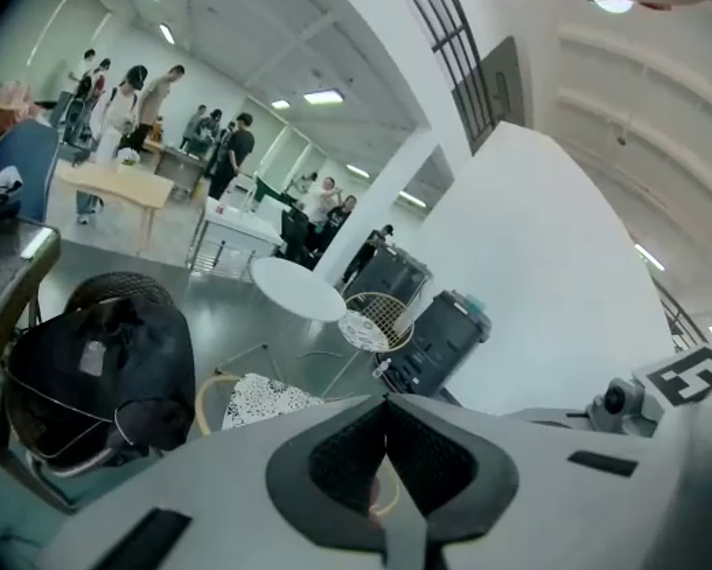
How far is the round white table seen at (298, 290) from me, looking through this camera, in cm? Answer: 96.5 centimeters
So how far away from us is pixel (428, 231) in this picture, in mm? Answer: 2980 millimeters
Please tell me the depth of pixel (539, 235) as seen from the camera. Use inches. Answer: 77.8 inches
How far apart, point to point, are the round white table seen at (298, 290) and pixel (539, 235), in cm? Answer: 282.2 centimeters
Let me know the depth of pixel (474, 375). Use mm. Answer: 2213 millimeters
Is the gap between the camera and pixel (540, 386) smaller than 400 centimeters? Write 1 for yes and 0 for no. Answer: 1
